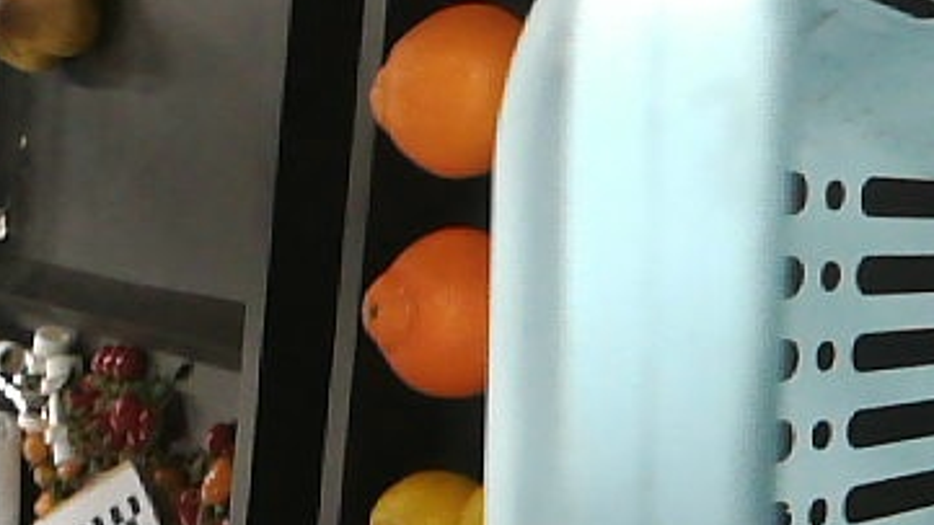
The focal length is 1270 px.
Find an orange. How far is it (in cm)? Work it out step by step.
Location: (435, 91)
Edge pixels: (422, 167), (457, 5)
Apparent size = √((457 - 422)² + (167 - 5)²) = 166 px
True size ≈ 8.8 cm
Depth = focal length · true size / apparent size = 1270 · 8.8 / 166 = 67.3 cm
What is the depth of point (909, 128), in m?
0.271
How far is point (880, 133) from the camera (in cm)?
26.7
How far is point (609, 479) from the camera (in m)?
0.076
